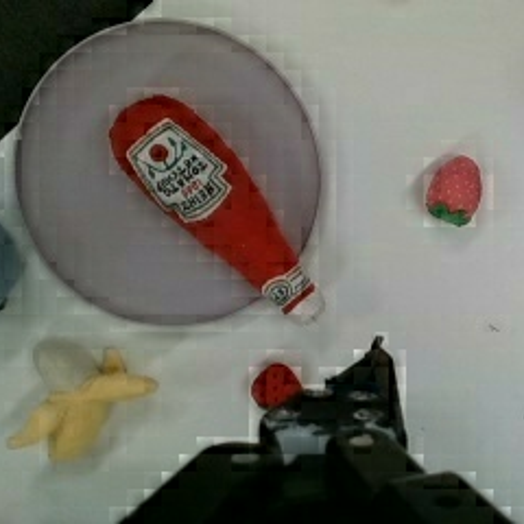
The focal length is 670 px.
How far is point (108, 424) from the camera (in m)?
0.549
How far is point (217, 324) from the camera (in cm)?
55.0
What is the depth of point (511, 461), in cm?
54.5
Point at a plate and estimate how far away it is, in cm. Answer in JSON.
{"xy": [79, 252], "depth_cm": 53.3}
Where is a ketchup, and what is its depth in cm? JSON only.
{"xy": [215, 215], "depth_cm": 49.0}
